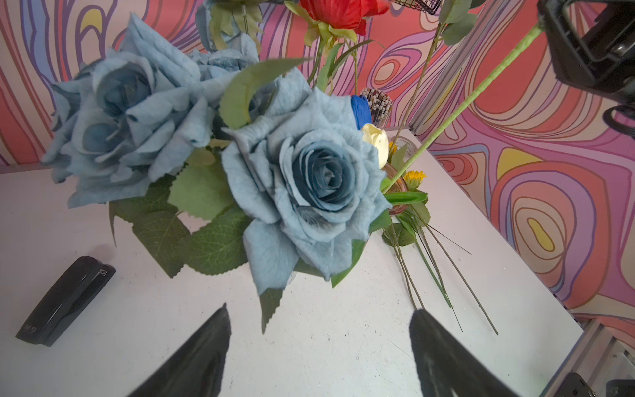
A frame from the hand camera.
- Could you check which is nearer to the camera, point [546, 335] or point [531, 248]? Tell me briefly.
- The nearer one is point [546, 335].
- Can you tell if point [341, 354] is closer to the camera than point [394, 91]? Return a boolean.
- True
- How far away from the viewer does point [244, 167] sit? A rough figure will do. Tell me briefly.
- It's roughly 9 centimeters from the lens.
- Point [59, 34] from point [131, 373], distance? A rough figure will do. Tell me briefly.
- About 47 centimeters.
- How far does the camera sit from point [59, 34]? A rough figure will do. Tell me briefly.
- Roughly 33 centimeters from the viewpoint.
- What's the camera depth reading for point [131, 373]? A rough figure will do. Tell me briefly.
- Around 30 centimeters.
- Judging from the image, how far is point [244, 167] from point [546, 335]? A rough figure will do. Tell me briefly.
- About 74 centimeters.
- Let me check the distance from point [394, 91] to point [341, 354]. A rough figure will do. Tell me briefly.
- Close to 70 centimeters.
